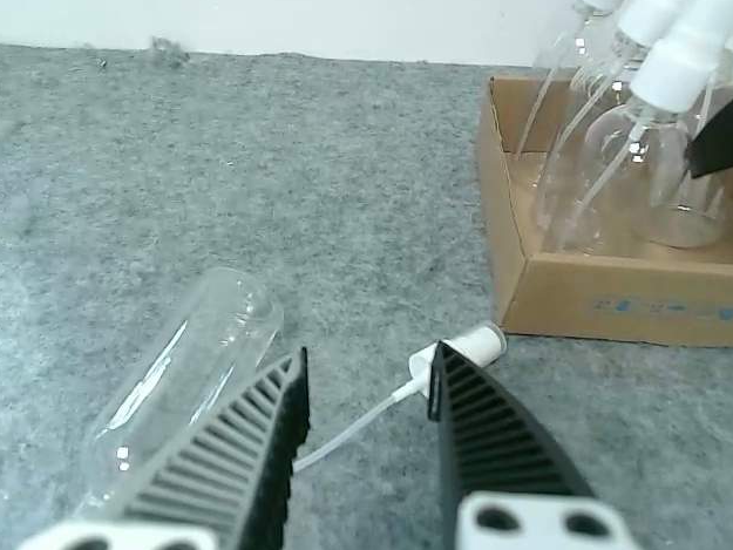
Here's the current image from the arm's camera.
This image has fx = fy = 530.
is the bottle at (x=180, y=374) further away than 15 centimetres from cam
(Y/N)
Y
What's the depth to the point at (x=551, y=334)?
Around 25.6 centimetres
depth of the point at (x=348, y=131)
Around 38.3 centimetres
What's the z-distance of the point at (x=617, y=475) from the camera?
Around 21.6 centimetres
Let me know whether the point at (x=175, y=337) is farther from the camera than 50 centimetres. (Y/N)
N
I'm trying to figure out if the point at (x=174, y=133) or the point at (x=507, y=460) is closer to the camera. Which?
The point at (x=507, y=460)
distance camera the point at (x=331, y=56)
Around 45.4 centimetres
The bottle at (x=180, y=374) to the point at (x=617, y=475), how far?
Around 18.5 centimetres
